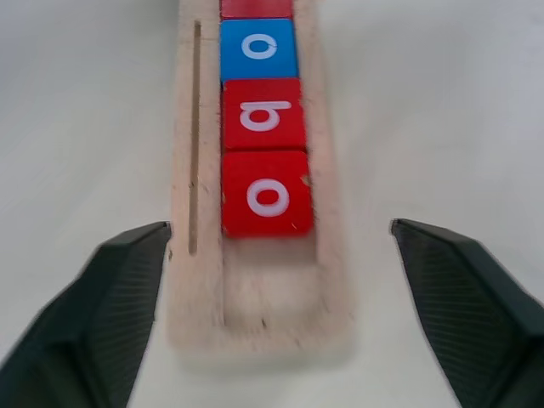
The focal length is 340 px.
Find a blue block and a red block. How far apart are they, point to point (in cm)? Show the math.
Blue block: at (257, 47), depth ≈ 13.8 cm
Red block: at (267, 195), depth ≈ 11.6 cm
Difference in the image plane ≈ 6.2 cm
Depth difference = 13.8 − 11.6 = 2.2 cm
Distance = √(difference in the image plane² + depth difference²) = √(6.2² + 2.2²) = 6.6 cm
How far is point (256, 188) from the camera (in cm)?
11.7
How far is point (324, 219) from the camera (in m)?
0.12
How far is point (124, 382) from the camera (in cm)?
7.1
